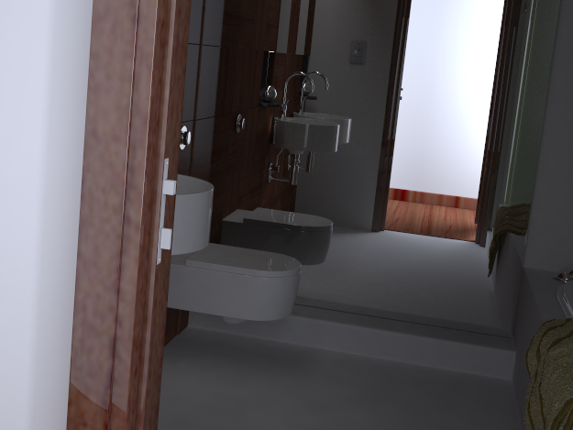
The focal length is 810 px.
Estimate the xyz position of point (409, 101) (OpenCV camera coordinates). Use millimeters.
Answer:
(535, -496, 3529)

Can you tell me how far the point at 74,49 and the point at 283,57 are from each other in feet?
8.66

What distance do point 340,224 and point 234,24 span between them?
1.02 metres

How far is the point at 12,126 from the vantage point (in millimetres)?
1057

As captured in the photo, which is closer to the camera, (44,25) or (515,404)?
(44,25)

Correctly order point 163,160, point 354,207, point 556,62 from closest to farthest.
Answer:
point 163,160 < point 556,62 < point 354,207

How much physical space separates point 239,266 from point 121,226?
219cm

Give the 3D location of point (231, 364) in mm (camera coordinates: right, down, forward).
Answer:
(-225, 608, 3348)

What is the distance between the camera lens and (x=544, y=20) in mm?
3364

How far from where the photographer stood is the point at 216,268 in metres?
3.17

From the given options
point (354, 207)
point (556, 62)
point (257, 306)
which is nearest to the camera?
point (257, 306)

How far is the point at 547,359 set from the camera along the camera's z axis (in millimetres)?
2454

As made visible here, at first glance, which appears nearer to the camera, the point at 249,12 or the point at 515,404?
the point at 515,404

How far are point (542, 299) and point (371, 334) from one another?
0.79 meters

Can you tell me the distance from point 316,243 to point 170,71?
2768mm

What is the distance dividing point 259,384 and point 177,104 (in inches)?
90.2

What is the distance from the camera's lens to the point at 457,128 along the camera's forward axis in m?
3.51

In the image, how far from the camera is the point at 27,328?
1104 mm

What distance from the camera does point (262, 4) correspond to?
3.58 m

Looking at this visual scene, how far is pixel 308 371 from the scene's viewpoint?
132 inches

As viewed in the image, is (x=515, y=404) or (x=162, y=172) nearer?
(x=162, y=172)

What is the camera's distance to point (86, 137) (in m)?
0.98

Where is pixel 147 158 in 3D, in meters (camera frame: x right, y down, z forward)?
(-0.17, -0.07, 0.98)
